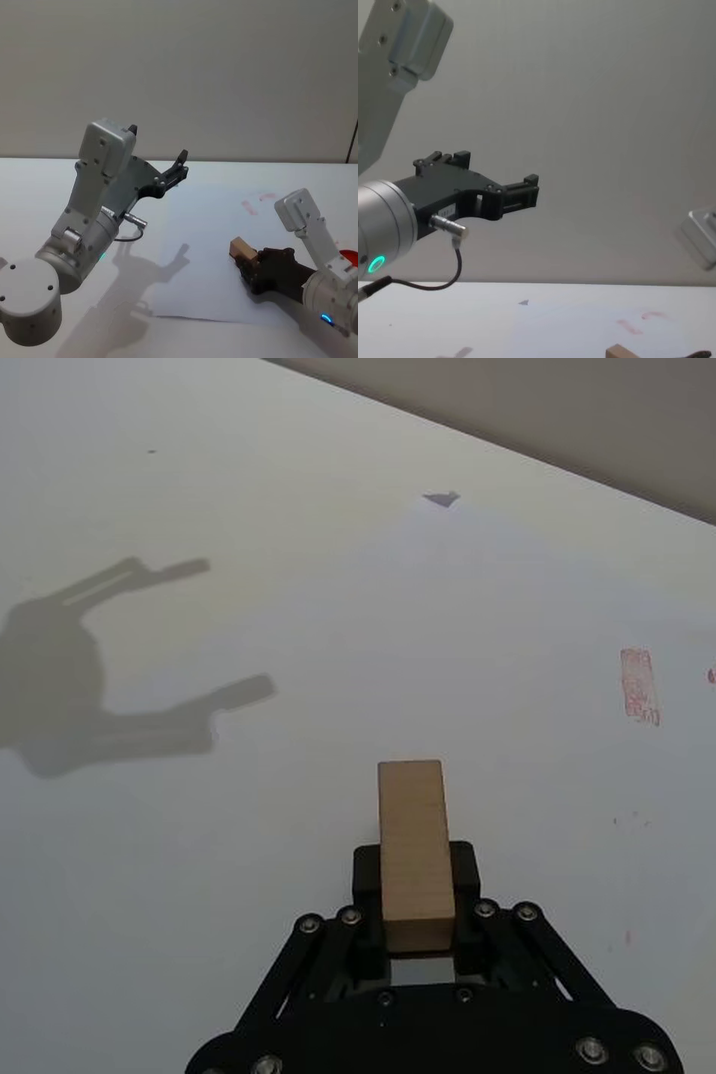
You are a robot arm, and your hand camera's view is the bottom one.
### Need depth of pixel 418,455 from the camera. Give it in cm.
28.7 centimetres

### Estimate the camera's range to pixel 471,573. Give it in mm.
245 millimetres

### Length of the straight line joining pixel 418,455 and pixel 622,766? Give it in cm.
18.4 centimetres

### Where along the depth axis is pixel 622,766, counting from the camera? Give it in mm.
189 millimetres

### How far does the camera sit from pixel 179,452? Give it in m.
0.302 metres

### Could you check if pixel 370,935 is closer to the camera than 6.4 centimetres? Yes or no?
no

